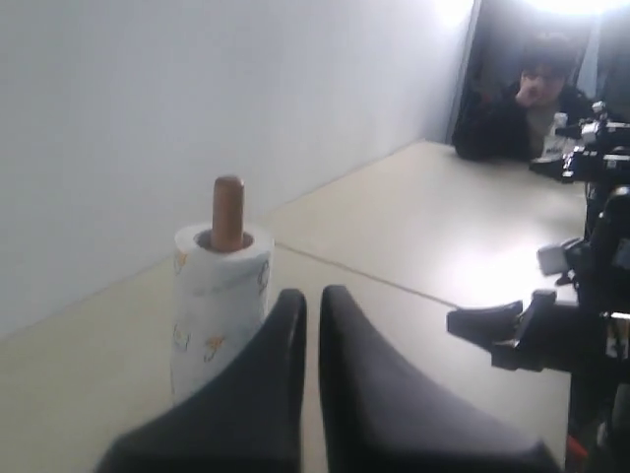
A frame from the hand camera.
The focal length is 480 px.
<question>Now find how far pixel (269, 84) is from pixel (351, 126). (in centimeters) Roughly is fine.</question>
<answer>47 centimeters.</answer>
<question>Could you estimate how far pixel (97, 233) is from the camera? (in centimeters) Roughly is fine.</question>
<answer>77 centimeters.</answer>
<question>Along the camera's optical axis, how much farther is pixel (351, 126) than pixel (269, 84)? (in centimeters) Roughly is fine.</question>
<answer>42 centimeters.</answer>
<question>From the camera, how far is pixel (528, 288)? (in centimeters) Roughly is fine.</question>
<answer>94 centimeters.</answer>
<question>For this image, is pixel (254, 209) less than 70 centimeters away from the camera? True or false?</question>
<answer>False.</answer>
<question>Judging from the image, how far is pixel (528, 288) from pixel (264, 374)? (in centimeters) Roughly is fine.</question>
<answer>97 centimeters.</answer>
